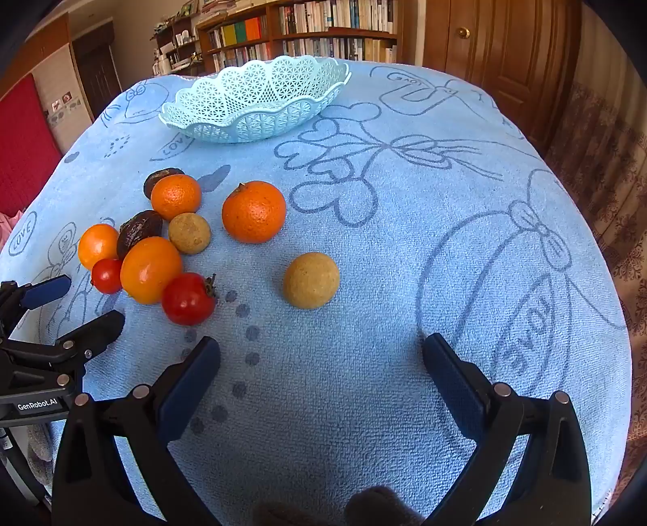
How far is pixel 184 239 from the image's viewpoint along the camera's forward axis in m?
0.13

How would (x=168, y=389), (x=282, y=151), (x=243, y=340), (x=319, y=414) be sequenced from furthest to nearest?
(x=282, y=151) > (x=243, y=340) > (x=319, y=414) > (x=168, y=389)

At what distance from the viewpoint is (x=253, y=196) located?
12.9 cm

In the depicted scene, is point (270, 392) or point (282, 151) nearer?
point (270, 392)

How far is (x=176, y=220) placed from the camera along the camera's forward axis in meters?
0.14

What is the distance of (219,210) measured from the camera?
16.9 centimetres

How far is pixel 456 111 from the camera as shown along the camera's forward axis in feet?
0.85

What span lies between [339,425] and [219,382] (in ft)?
0.19

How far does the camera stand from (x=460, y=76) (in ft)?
2.84

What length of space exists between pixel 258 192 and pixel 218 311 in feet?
0.22

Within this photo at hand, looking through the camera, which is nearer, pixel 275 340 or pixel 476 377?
pixel 476 377

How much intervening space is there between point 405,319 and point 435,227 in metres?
0.07

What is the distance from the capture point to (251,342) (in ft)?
0.37

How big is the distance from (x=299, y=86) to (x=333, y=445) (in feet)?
1.22

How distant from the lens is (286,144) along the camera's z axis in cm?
21.5

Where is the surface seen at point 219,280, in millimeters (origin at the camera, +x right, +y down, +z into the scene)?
(-59, 7, 135)

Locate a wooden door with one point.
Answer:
[505,48]

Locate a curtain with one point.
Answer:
(614, 194)

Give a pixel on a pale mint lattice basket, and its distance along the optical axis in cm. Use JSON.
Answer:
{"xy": [254, 101], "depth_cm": 28.0}

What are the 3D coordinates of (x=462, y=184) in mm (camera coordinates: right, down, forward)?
(117, -69, 174)
